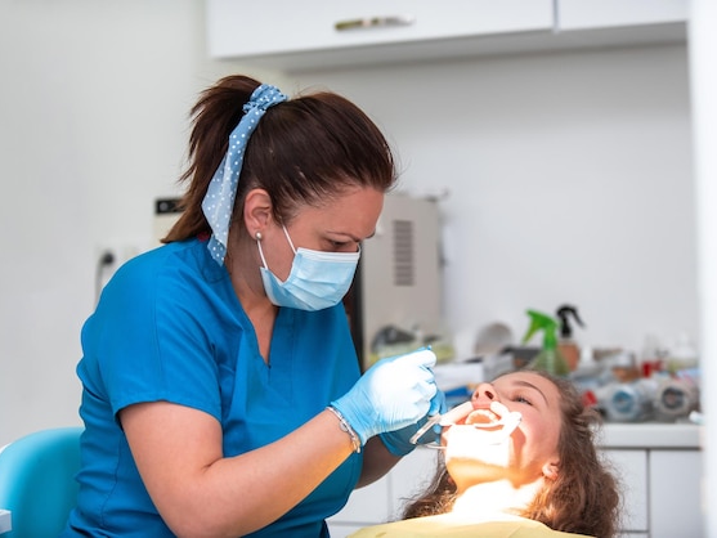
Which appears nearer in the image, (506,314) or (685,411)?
(685,411)

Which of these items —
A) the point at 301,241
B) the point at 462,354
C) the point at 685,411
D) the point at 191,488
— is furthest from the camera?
the point at 462,354

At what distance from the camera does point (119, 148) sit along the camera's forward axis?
9.45 feet

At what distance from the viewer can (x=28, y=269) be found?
2.90 metres

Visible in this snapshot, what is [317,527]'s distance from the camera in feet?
4.60

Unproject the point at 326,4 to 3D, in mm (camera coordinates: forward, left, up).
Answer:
(2354, 81, 669)

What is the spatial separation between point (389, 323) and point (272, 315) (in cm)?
94

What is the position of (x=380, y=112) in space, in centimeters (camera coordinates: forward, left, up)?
(273, -6, 46)

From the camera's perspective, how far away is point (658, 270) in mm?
2536

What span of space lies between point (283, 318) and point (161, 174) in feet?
5.15

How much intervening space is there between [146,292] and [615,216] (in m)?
1.70

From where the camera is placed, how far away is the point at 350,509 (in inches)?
83.4

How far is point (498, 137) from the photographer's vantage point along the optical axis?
8.68ft

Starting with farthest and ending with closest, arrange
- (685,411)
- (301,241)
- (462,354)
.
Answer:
1. (462,354)
2. (685,411)
3. (301,241)

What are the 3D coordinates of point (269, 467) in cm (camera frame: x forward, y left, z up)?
(110, 10, -23)

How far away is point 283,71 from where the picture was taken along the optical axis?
9.06 ft

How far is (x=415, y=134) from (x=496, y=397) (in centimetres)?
134

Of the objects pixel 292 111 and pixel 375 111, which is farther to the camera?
pixel 375 111

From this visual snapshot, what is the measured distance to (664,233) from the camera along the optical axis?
2.53 metres

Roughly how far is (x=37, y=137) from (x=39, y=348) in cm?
66

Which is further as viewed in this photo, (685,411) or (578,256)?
(578,256)

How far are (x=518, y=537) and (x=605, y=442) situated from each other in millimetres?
728

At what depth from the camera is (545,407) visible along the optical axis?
1.53 metres
